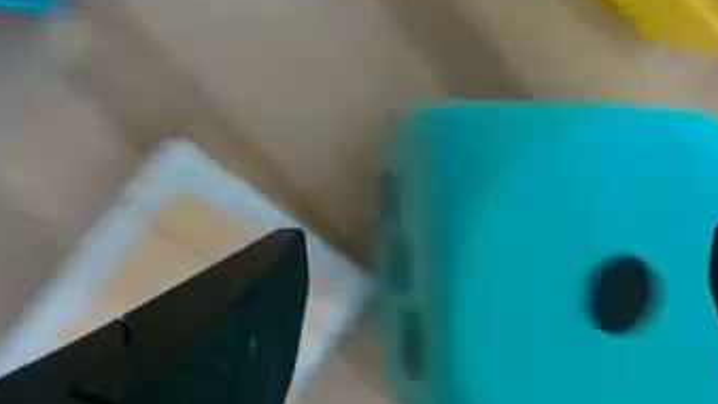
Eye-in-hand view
Input: If the small teal block at pixel <557, 205> were pushed a little toward the right edge of the frame, would it get farther from the centre?
A: no
B: yes
Output: B
Input: Which side of the small teal block at pixel <557, 205> do I nudge, right or left, so it ends up farther from the middle of the image?
A: left
B: right
Output: A
